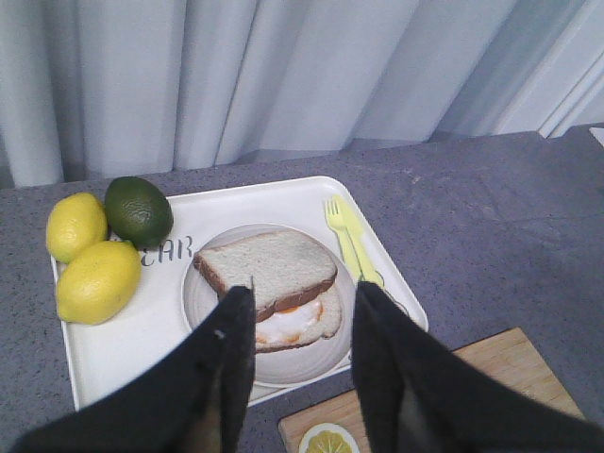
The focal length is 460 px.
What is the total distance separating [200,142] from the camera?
59.6 cm

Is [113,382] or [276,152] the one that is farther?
[276,152]

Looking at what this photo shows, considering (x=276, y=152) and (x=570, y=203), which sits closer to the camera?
(x=276, y=152)

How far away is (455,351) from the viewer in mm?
526

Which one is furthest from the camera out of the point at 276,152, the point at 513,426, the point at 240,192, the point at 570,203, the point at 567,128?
the point at 567,128

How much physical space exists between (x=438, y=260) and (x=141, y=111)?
0.424 m

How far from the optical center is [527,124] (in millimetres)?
909

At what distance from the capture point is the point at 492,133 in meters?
0.895

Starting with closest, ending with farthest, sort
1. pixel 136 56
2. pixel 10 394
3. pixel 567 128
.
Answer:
pixel 10 394
pixel 136 56
pixel 567 128

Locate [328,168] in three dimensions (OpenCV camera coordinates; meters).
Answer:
(0.040, -0.057, 0.712)

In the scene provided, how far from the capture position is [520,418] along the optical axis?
0.204 feet

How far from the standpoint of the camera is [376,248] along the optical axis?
0.612m

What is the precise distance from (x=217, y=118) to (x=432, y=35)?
1.068 feet

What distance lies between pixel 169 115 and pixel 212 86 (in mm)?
60

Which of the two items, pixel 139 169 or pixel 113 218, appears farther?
pixel 139 169

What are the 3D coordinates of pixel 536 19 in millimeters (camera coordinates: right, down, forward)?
(359, -286, 717)

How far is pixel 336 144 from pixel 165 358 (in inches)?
26.88

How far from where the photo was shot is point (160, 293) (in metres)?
0.499

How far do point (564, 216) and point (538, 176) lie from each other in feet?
0.304

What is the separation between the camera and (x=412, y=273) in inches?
23.94

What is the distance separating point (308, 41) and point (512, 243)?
1.376 feet

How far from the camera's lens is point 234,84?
551 millimetres

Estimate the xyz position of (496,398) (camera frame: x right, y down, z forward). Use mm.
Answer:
(28, 28, 67)
